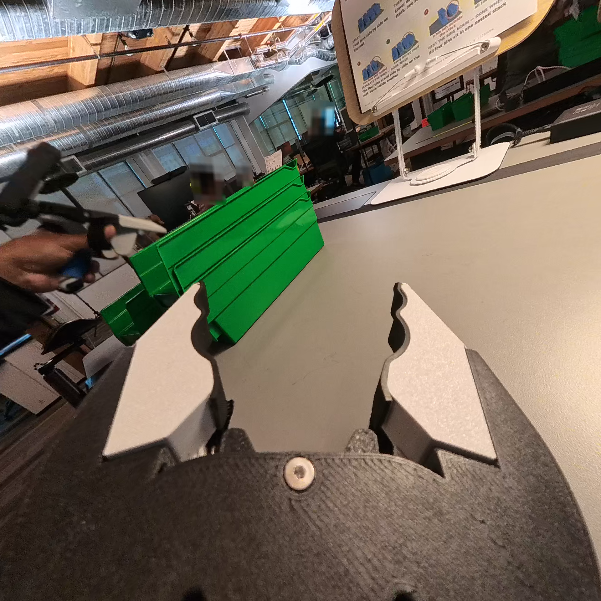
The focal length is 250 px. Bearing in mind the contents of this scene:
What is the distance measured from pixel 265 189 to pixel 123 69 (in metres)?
5.946

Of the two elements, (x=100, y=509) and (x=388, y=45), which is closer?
(x=100, y=509)

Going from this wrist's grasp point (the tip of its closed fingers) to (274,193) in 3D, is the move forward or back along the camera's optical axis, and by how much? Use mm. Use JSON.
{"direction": "forward", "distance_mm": 224}

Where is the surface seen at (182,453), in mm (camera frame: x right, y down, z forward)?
(-30, 38, 64)

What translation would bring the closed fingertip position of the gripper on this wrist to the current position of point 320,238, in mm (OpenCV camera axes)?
(39, -102, 322)

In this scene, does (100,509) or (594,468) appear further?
(594,468)

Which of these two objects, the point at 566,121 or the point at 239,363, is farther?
the point at 566,121

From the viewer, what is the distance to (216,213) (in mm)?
310

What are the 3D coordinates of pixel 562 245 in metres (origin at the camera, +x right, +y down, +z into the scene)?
(0.227, -0.047, 0.219)

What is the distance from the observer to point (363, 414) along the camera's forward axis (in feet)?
0.591

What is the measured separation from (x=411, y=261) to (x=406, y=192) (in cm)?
27.5

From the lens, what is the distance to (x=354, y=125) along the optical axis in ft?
11.658

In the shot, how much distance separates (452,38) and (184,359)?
2.048 feet

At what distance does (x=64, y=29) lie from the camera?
201.9 centimetres

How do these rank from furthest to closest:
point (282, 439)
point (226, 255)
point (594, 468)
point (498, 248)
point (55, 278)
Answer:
point (55, 278) → point (226, 255) → point (498, 248) → point (282, 439) → point (594, 468)

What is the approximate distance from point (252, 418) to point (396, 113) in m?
0.639

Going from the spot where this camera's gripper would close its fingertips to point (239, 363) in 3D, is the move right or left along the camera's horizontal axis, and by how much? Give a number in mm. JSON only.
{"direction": "left", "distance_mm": 73}

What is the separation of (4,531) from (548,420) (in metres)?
2.834

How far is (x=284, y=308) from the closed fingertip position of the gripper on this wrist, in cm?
21.3

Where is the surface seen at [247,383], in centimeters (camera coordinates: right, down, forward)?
(-5.6, 8.8, 26.7)

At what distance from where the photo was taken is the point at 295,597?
0.122 feet

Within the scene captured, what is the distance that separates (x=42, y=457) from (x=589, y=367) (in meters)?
3.322

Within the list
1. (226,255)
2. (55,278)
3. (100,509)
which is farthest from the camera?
(55,278)

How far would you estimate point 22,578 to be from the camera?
4.1cm

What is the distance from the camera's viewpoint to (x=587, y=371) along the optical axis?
0.461 ft

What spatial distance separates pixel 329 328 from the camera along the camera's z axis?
0.913 feet

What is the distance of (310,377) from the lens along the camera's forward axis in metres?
0.233
